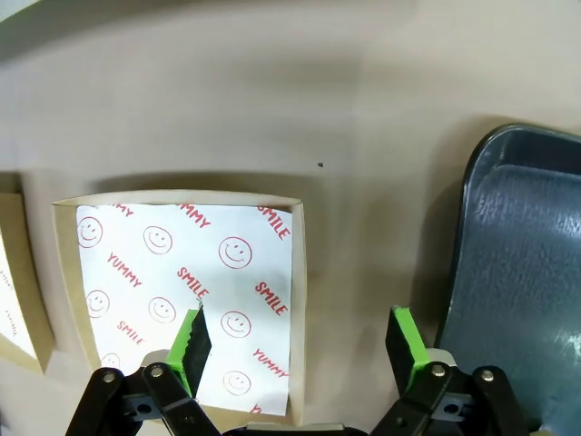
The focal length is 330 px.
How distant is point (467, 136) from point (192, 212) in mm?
146

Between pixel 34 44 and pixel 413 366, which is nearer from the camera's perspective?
pixel 413 366

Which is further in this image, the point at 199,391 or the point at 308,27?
the point at 199,391

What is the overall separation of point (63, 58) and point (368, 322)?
244mm

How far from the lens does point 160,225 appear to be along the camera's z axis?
17.0cm

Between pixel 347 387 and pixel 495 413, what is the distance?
0.431 ft

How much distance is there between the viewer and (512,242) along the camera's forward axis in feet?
0.496

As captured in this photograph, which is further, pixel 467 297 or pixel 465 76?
pixel 467 297

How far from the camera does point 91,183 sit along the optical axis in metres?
0.169

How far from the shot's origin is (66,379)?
0.216 meters

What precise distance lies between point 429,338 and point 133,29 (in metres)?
0.244

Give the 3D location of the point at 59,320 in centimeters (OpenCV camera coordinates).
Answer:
(-17.5, 7.1, 19.8)

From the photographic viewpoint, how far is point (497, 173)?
0.144 m

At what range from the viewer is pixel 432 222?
158 millimetres

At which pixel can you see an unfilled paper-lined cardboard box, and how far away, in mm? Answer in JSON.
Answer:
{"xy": [182, 263], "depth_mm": 174}

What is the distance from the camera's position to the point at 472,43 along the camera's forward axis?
0.133 m

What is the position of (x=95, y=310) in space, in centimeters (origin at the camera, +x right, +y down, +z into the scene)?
(-12.2, 5.3, 17.7)

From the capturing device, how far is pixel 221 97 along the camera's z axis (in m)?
0.152
